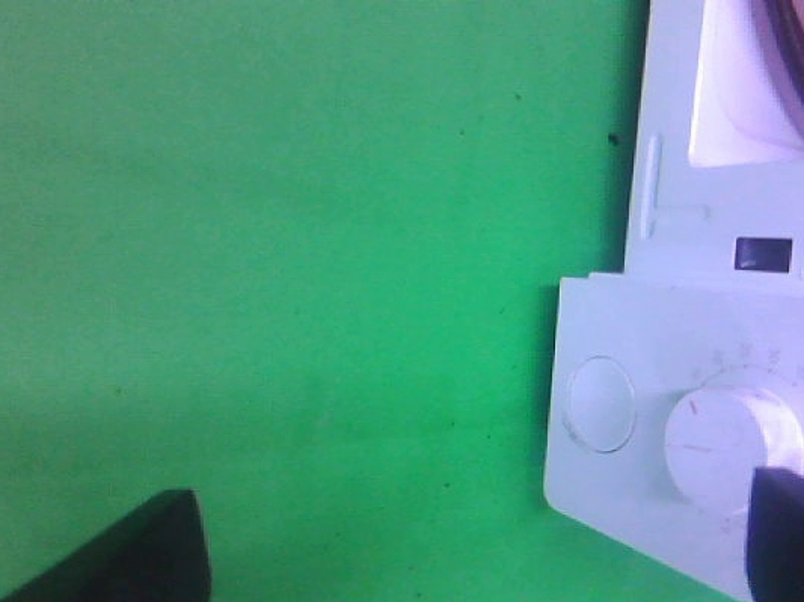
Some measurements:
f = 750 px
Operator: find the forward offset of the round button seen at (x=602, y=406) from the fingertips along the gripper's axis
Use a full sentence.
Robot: The axial distance from the jaws to the round button seen at (x=602, y=406) is 14.0 centimetres.
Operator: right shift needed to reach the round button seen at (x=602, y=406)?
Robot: yes
